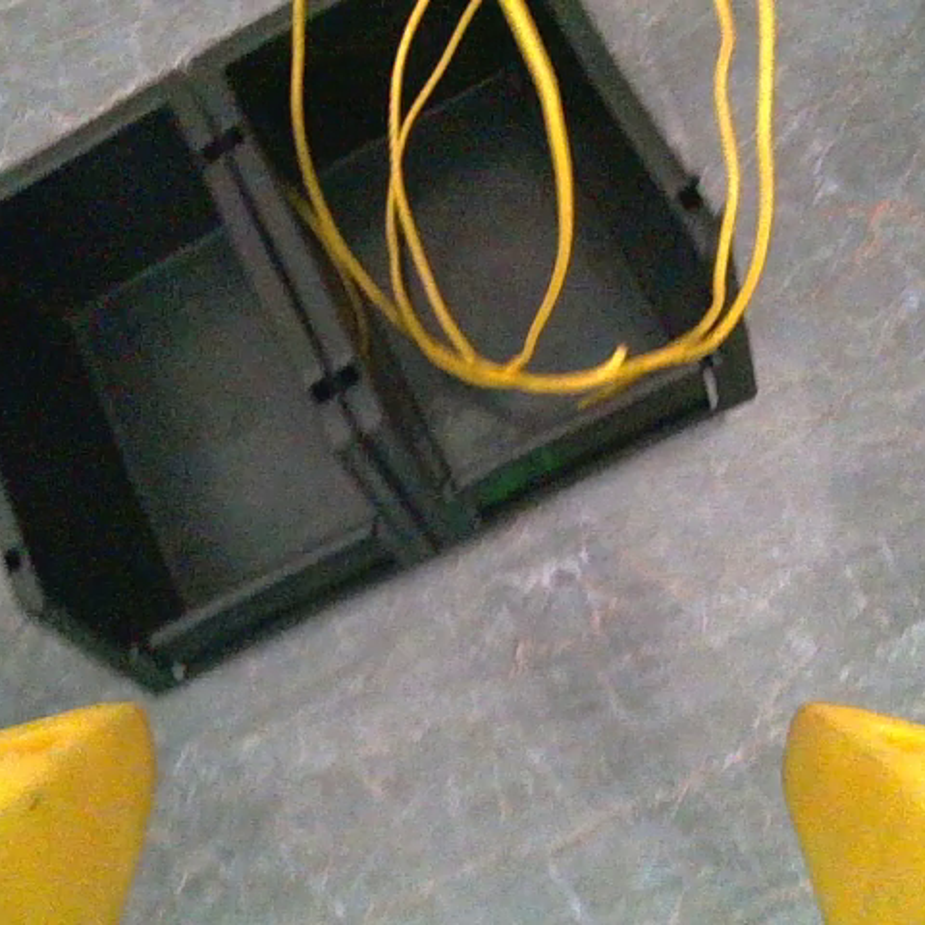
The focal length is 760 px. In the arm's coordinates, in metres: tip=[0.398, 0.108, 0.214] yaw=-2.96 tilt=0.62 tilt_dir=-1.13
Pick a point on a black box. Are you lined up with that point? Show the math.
Black box: at (255, 232)
Spot straight below the gripper: (559, 621)
Offset right in the image ≈ -0.088 m
Offset up in the image ≈ 0.124 m
Image right, in the arm's axes = (cos(yaw), sin(yaw)) = (cos(-2.96), sin(-2.96)) = (-0.984, -0.181)
Image up, in the arm's axes = (-sin(yaw), cos(yaw)) = (0.181, -0.984)
Move = offset right × image right + offset up × image up = -0.088 × (-0.984, -0.181) + 0.124 × (0.181, -0.984) = (0.109, -0.106) m
New position = tip + move = (0.398, 0.108) + (0.109, -0.106) = (0.507, 0.002) m
Length of the move = √(0.109² + (-0.106)²) = 0.152 m
Lined up (within 0.02 m)? 0.152 ≥ 0.02, so no
